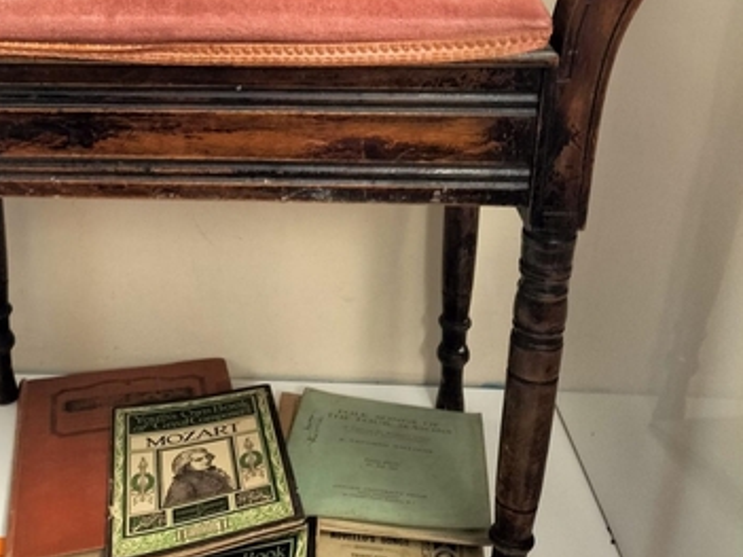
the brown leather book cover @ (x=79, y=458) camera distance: 1.44 m
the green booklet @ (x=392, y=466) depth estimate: 1.42 m
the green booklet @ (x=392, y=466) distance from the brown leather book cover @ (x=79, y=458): 0.27 m
